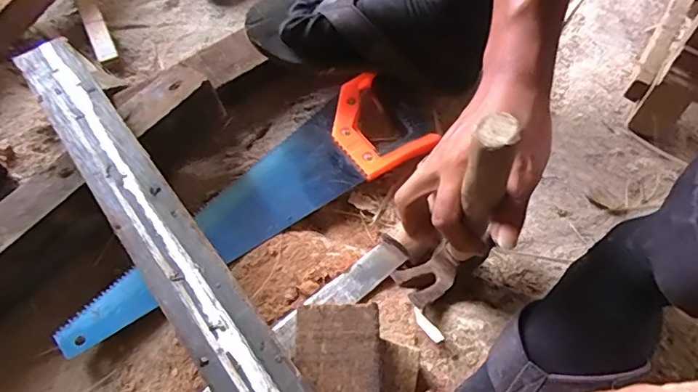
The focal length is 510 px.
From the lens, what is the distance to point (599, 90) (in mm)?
607

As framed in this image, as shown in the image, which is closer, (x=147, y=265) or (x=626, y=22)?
(x=147, y=265)

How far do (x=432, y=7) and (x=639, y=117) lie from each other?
26.0 cm

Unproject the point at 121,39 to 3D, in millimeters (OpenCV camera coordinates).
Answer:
(-290, -200, 650)

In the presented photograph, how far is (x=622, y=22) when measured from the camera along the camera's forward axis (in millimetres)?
659

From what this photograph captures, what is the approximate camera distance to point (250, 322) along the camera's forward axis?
0.333 metres

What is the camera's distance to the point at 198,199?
1.625 ft

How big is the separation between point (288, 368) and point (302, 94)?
36.0 centimetres

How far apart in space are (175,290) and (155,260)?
2.9 cm

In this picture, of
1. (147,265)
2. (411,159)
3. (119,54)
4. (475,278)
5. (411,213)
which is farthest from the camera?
(119,54)

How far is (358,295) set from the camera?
1.467 ft

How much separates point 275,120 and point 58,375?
32.7cm

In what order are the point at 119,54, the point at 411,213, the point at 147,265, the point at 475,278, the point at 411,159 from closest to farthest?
the point at 147,265 → the point at 411,213 → the point at 475,278 → the point at 411,159 → the point at 119,54

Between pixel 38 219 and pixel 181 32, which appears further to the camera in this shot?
pixel 181 32

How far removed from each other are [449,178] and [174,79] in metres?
0.292

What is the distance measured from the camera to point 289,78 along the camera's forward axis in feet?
1.929

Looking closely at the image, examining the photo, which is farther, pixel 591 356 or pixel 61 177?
pixel 61 177

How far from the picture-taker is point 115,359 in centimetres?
42.1

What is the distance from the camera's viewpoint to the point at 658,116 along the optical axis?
21.16 inches

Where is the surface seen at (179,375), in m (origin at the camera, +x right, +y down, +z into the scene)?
(-0.138, 0.147, 0.415)

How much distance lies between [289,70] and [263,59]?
1.25 inches

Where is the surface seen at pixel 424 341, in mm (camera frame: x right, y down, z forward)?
(63, 123, 429)

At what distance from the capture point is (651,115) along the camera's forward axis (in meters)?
0.540
